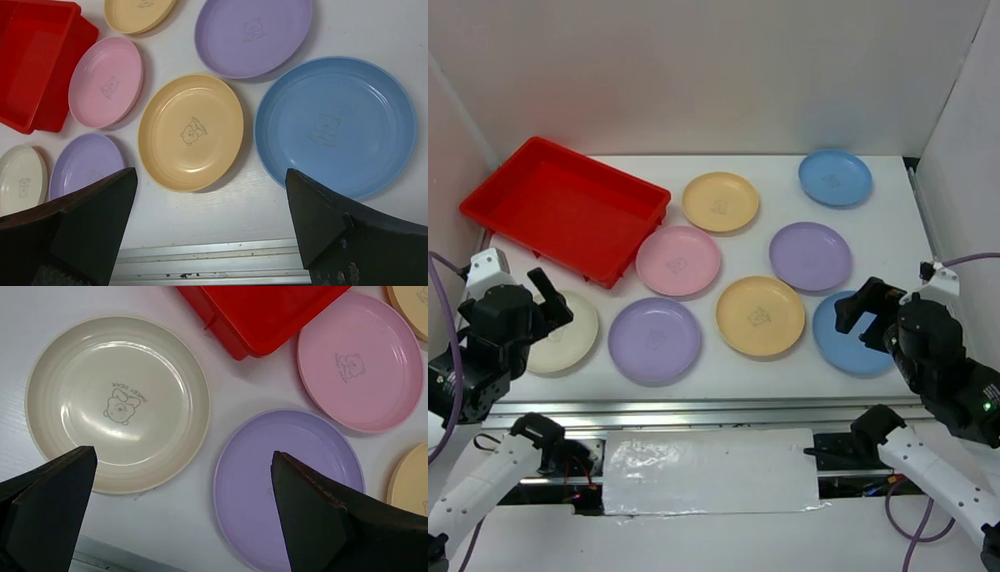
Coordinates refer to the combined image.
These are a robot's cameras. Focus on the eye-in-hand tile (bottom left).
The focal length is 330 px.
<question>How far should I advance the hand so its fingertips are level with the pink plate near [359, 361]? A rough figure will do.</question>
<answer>Around 28 cm forward.</answer>
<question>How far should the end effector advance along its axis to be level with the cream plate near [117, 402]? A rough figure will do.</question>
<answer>Something like 17 cm.</answer>
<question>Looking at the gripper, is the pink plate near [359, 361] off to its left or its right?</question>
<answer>Confirmed: right.</answer>
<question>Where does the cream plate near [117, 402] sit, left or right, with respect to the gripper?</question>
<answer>Left!</answer>
